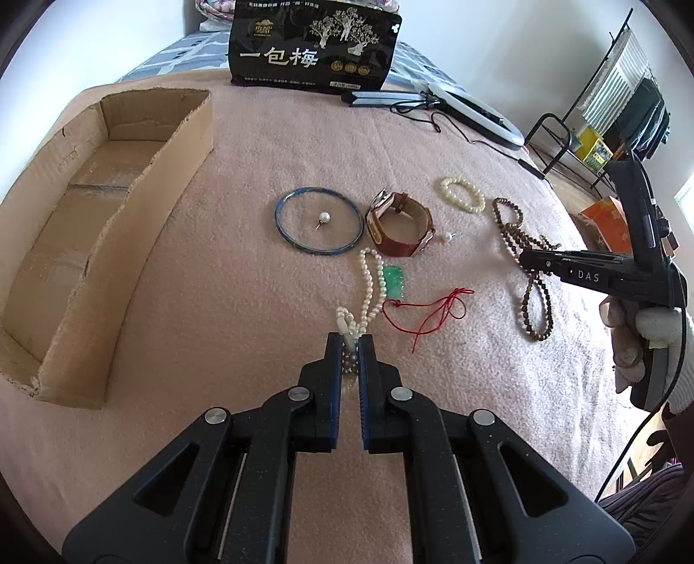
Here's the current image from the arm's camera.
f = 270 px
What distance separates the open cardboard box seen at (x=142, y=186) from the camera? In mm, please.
roughly 115 millimetres

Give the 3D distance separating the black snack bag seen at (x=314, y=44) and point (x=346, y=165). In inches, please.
roughly 8.6 inches

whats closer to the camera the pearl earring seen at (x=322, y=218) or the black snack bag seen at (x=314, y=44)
the pearl earring

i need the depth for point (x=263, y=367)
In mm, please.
roughly 142 millimetres

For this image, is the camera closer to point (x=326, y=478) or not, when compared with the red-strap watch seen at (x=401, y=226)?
yes

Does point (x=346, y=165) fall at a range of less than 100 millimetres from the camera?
no

